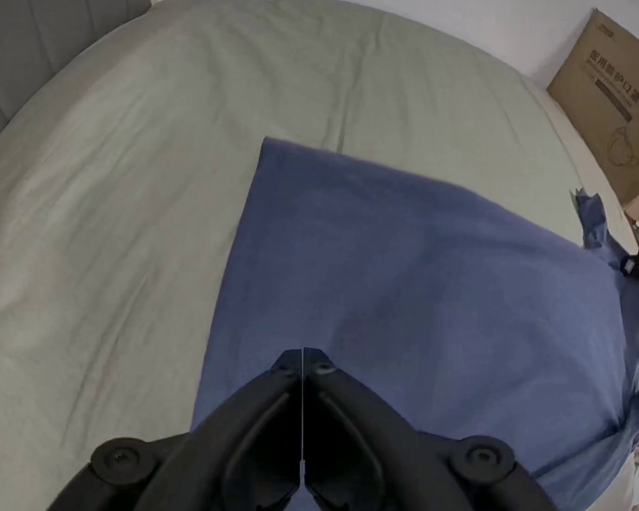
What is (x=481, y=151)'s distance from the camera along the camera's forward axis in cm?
27.3

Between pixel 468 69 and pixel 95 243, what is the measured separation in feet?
2.289

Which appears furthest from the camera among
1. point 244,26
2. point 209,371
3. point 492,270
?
point 244,26

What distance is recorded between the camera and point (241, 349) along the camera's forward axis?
0.142m

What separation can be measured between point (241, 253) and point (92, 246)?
4.67 inches

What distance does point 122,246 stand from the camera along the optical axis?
0.150 meters

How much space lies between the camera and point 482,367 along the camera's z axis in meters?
0.164

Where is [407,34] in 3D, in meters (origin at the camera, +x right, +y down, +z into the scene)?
(0.219, -0.512, 0.449)

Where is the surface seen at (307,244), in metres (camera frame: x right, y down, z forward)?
(-0.008, -0.008, 0.177)

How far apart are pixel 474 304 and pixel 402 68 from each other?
364 mm

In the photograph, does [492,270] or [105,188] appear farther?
[492,270]

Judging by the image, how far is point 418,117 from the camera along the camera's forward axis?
0.272 m

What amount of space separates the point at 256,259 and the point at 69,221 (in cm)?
16.6

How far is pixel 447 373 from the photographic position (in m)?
0.158

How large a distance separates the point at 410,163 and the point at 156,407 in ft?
0.913

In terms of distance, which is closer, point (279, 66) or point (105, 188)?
point (105, 188)

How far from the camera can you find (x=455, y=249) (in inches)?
7.90

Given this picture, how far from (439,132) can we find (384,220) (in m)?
0.165

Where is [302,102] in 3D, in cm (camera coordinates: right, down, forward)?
(-1.5, -16.0, 24.4)

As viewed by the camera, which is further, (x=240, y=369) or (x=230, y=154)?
(x=230, y=154)

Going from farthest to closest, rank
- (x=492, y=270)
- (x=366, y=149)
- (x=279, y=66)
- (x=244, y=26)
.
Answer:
(x=244, y=26), (x=279, y=66), (x=366, y=149), (x=492, y=270)

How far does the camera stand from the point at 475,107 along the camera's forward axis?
0.331 metres

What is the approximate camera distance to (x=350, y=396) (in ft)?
0.244
